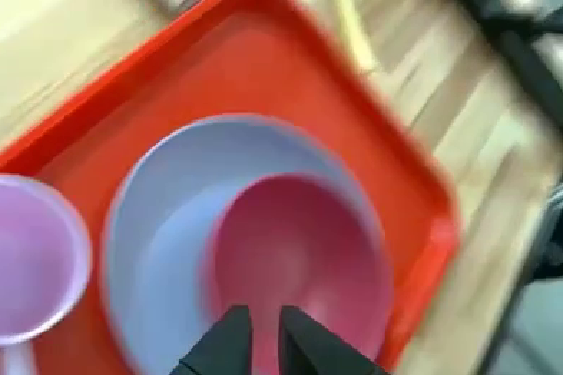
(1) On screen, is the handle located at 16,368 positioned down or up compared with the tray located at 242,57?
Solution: down
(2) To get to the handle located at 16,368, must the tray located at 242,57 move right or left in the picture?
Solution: left
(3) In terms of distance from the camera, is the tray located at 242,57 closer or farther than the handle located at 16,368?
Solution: farther
